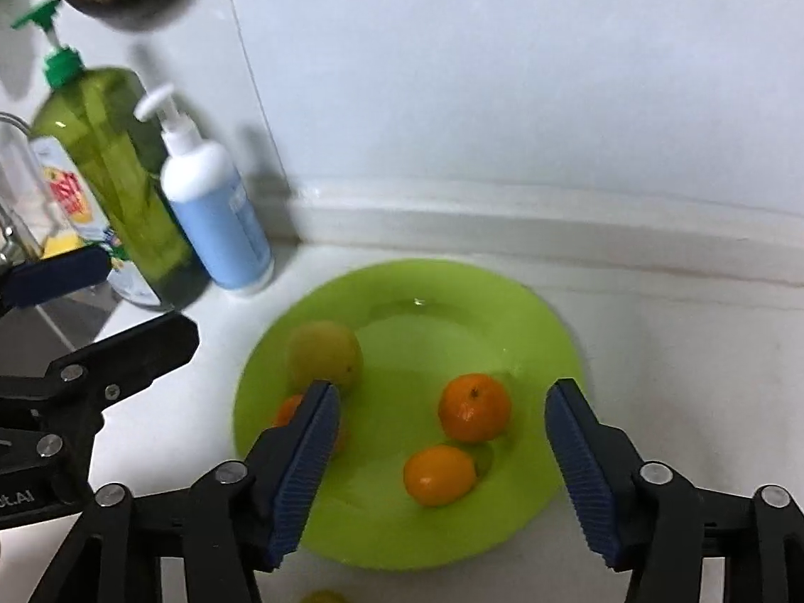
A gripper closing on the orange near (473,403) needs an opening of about 0.040 m.
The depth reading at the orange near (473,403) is 0.226 m.
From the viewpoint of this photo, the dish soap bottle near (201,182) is 0.272 m away.
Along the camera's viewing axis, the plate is 0.310 m out.
